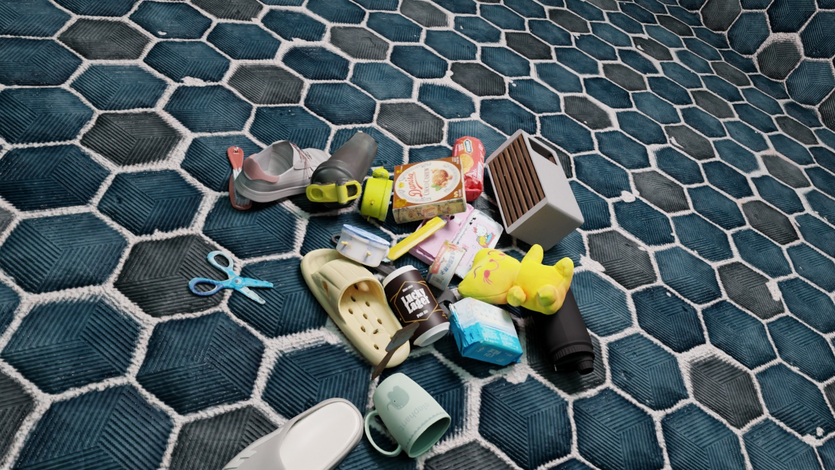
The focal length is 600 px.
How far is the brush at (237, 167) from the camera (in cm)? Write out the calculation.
Opposite edges: (232, 146), (242, 210)
True span across the line of sight: about 12.5 cm
Apparent span = sqrt((242 - 232)^2 + (210 - 146)^2) = 65 px
Distance from the camera = focal length * true span / apparent span = 600 * 12.5 / 65 = 115.4 cm
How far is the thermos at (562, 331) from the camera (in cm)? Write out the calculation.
Opposite edges: (564, 298), (593, 370)
True span across the line of sight: about 14.2 cm
Apparent span = sqrt((593 - 564)^2 + (370 - 298)^2) = 78 px
Distance from the camera = focal length * true span / apparent span = 600 * 14.2 / 78 = 109.2 cm
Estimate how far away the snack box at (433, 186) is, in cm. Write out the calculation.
Opposite edges: (392, 198), (464, 186)
True span across the line of sight: about 14.9 cm
Apparent span = sqrt((464 - 392)^2 + (198 - 186)^2) = 73 px
Distance from the camera = focal length * true span / apparent span = 600 * 14.9 / 73 = 122.5 cm
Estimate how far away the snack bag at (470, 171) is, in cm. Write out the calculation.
Opposite edges: (459, 137), (478, 197)
True span across the line of sight: about 14.0 cm
Apparent span = sqrt((478 - 459)^2 + (197 - 137)^2) = 63 px
Distance from the camera = focal length * true span / apparent span = 600 * 14.0 / 63 = 133.3 cm
